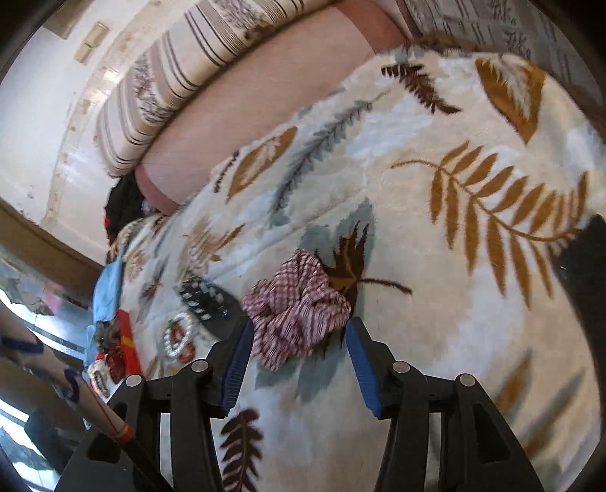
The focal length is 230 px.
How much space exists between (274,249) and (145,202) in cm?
65.3

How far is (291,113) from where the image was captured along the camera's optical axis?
1.386 feet

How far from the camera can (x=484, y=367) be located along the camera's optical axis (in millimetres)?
89

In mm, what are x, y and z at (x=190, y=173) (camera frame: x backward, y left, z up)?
(-514, 275, 221)

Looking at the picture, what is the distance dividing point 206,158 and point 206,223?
0.231 meters

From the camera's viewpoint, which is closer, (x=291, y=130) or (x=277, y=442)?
(x=277, y=442)

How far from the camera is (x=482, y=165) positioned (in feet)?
0.443

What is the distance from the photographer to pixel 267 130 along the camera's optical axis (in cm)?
44.9

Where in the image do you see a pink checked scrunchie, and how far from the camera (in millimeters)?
(299, 314), 150 millimeters

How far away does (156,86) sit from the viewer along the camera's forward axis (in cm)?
32.5

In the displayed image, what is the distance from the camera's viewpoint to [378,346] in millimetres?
89

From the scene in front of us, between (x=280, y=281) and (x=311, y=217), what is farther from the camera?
(x=311, y=217)

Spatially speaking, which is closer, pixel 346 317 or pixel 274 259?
pixel 346 317

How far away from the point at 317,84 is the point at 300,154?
23.5 cm

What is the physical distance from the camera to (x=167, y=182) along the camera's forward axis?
0.524 metres

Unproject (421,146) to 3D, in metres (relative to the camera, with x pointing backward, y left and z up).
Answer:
(-0.176, -0.114, 0.107)

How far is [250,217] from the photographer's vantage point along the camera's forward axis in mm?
288

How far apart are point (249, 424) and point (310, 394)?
0.066 m
